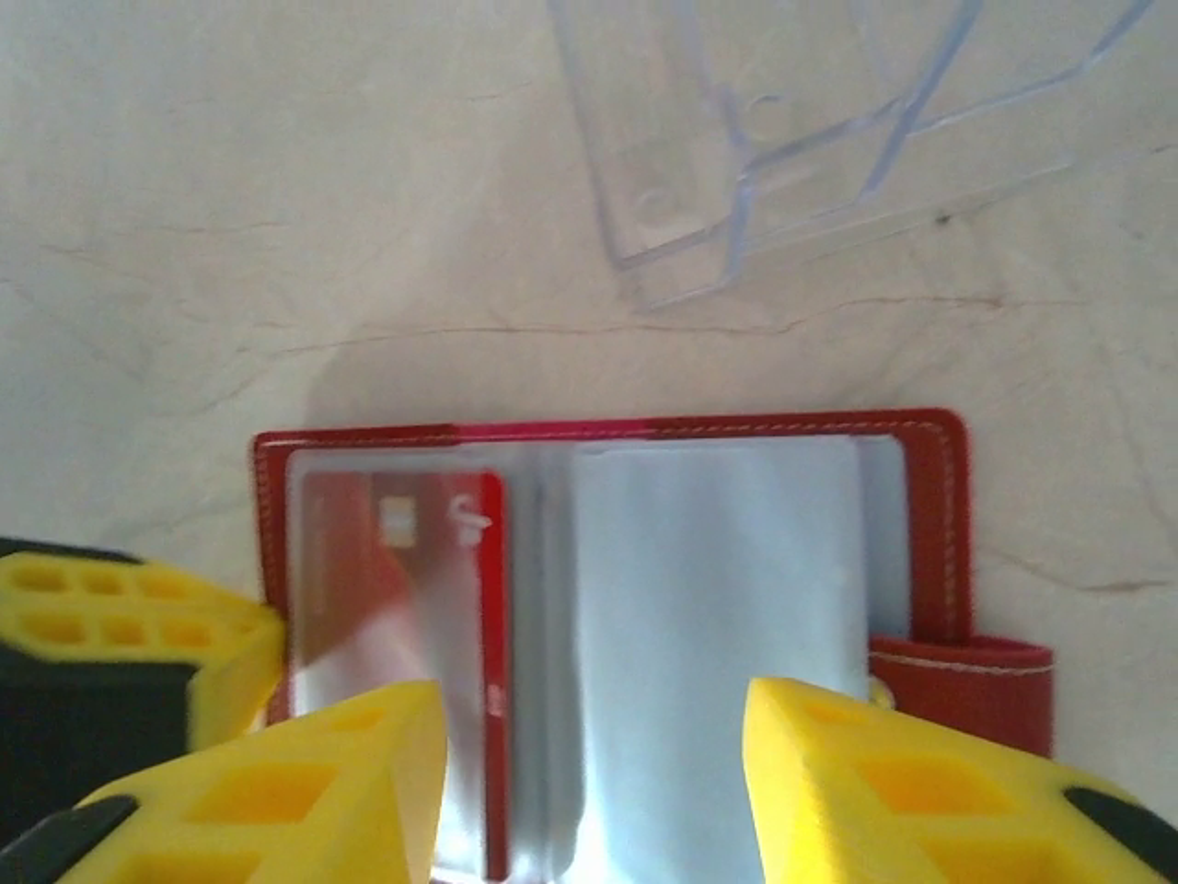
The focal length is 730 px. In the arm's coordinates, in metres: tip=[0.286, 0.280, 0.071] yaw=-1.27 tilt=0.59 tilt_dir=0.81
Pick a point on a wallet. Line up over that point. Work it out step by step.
Wallet: at (595, 579)
Spot straight below the gripper: (669, 638)
Gap right in the image ≈ -0.014 m
Gap up in the image ≈ 0.011 m
Image right, in the arm's axes = (cos(yaw), sin(yaw)) = (cos(-1.27), sin(-1.27)) = (0.296, -0.955)
Image up, in the arm's axes = (-sin(yaw), cos(yaw)) = (0.955, 0.296)
Move = gap right * image right + gap up * image up = -0.014 * (0.296, -0.955) + 0.011 * (0.955, 0.296) = (0.006, 0.017) m
Target = tip + move = (0.286, 0.280) + (0.006, 0.017) = (0.292, 0.297) m
Length of the move = sqrt(0.006^2 + 0.017^2) = 0.018 m
Lined up to begin with (within 0.02 m)? 0.018 < 0.02, so yes
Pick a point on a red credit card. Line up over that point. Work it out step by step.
Red credit card: at (398, 553)
Spot straight below the gripper: (669, 638)
Gap right in the image ≈ -0.059 m
Gap up in the image ≈ 0.015 m
Image right, in the arm's axes = (cos(yaw), sin(yaw)) = (cos(-1.27), sin(-1.27)) = (0.296, -0.955)
Image up, in the arm's axes = (-sin(yaw), cos(yaw)) = (0.955, 0.296)
Move = gap right * image right + gap up * image up = -0.059 * (0.296, -0.955) + 0.015 * (0.955, 0.296) = (-0.003, 0.061) m
Target = tip + move = (0.286, 0.280) + (-0.003, 0.061) = (0.283, 0.341) m
Length of the move = sqrt((-0.003)^2 + 0.061^2) = 0.061 m
Lined up to begin with (within 0.02 m)? 0.061 >= 0.02, so no
